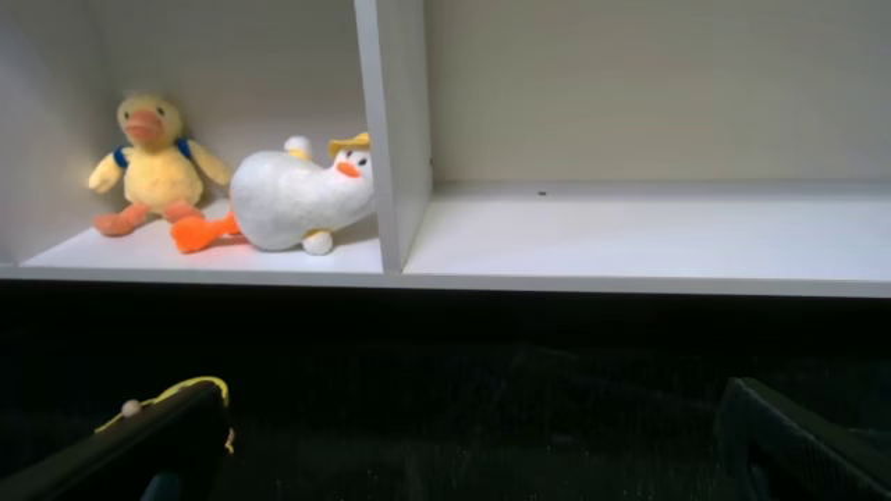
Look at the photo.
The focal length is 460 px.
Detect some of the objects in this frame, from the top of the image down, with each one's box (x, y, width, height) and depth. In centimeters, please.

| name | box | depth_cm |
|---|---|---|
| yellow duck plush toy | [88, 95, 143, 142] | 41.5 |
| white duck plush toy | [171, 134, 203, 121] | 33.1 |

